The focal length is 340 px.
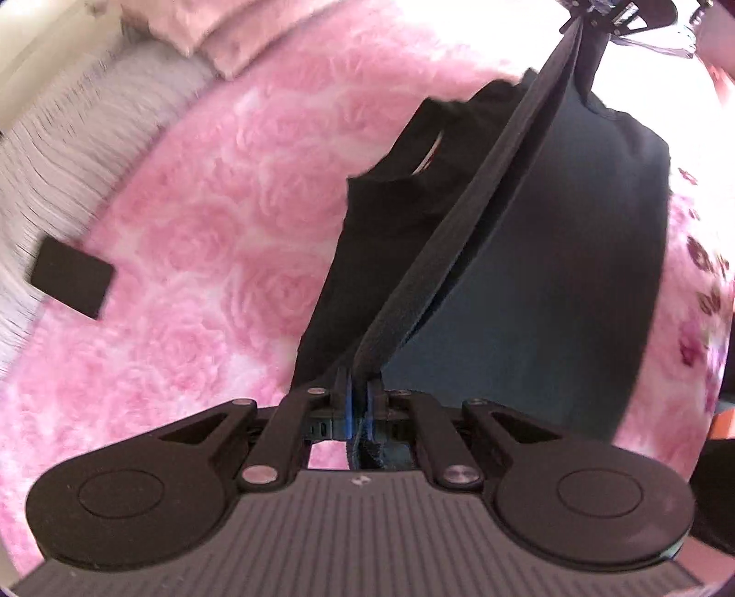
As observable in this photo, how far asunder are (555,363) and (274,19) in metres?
0.674

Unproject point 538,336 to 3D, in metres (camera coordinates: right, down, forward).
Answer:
(0.155, 0.027, 0.275)

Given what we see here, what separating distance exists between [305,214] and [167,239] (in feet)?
0.576

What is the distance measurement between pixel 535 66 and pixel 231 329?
0.621 m

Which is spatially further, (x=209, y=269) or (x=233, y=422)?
(x=209, y=269)

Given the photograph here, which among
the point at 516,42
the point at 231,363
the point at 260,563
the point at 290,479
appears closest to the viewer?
the point at 260,563

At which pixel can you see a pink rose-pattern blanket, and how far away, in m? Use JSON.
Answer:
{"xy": [206, 206], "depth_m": 0.365}

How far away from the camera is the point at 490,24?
19.26 inches

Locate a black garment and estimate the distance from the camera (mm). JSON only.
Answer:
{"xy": [551, 285], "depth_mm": 277}

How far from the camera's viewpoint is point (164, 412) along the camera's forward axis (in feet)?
0.961

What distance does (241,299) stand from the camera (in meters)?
0.320

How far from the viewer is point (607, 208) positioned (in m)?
0.286

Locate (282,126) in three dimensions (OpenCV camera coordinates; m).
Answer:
(-0.107, -0.237, 0.400)

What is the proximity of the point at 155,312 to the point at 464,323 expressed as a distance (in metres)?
0.317

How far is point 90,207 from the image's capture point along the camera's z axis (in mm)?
358

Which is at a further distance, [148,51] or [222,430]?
[148,51]

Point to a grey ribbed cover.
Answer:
(60, 137)

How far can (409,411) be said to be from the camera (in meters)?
0.099

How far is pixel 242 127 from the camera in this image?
410mm

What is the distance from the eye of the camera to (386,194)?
316 millimetres
